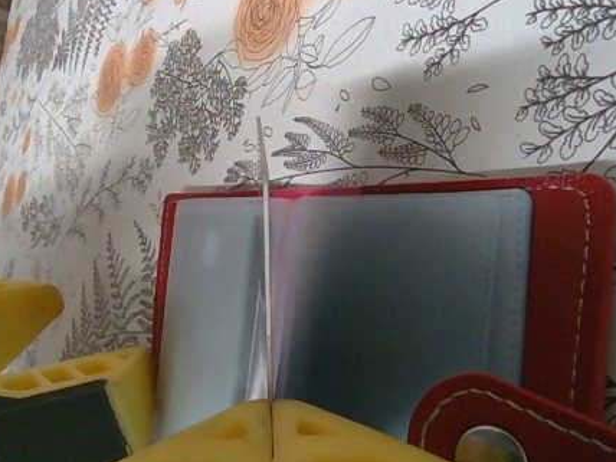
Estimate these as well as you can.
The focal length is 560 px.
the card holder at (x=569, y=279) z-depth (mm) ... 95
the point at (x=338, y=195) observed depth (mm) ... 144
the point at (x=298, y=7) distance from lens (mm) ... 178
